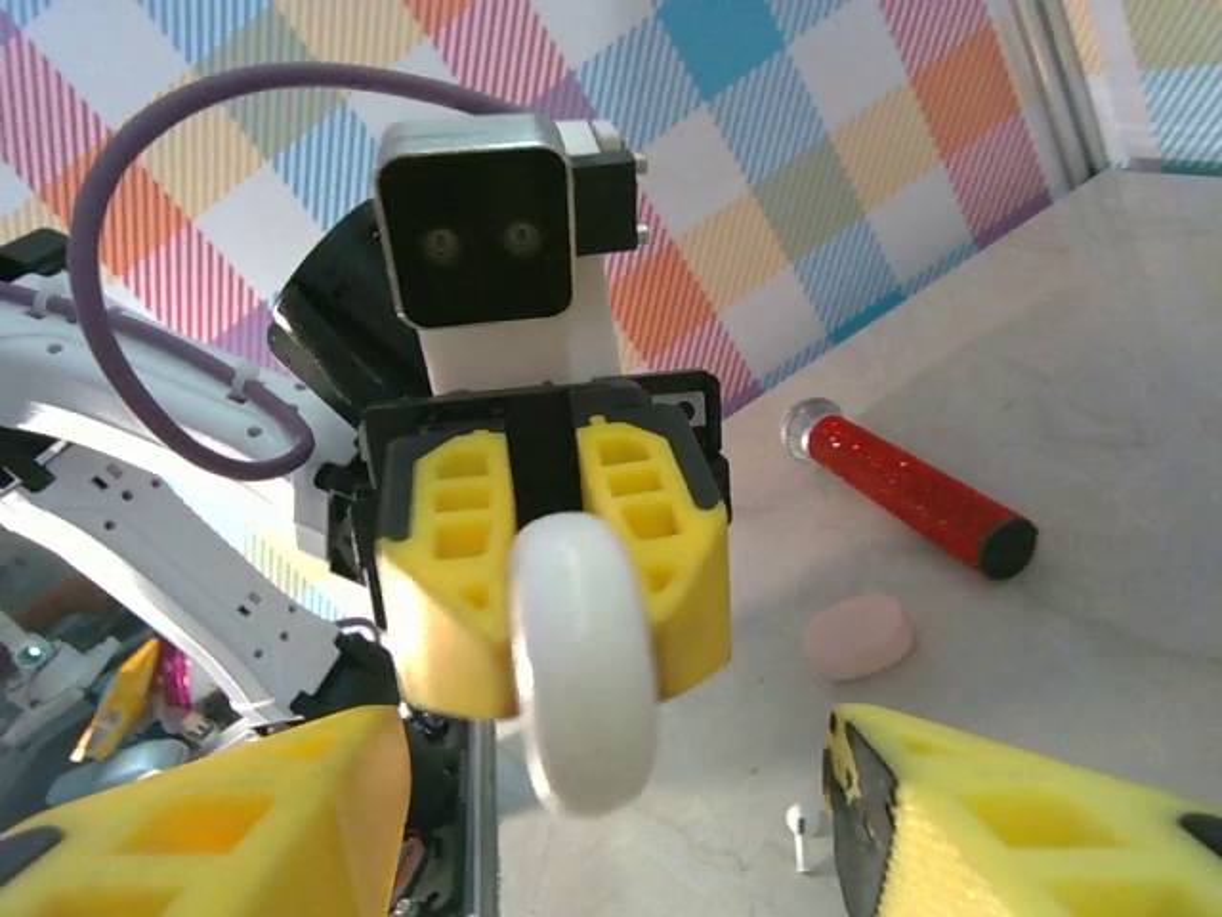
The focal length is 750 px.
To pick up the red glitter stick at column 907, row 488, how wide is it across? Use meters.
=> 0.039 meters
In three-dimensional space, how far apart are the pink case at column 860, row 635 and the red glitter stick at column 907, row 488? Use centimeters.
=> 10.4 centimeters
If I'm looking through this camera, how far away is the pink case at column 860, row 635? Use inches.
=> 16.3 inches
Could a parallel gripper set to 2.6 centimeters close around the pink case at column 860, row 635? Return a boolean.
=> False
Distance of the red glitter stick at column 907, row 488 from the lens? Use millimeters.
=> 461 millimeters
